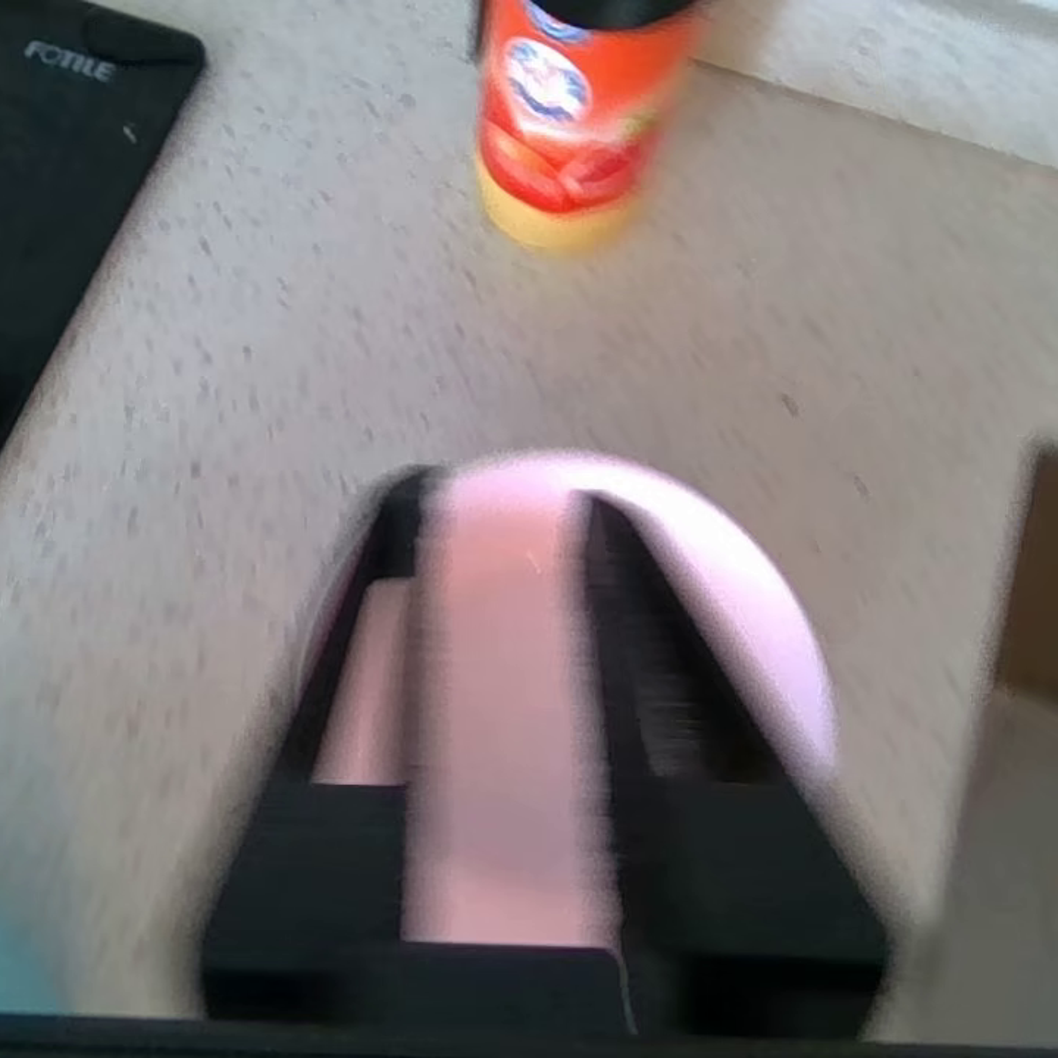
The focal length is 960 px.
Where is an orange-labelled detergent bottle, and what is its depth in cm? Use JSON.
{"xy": [585, 56], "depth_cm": 24.1}
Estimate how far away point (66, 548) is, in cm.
26.4
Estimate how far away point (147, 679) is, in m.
0.26
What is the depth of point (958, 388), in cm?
29.2
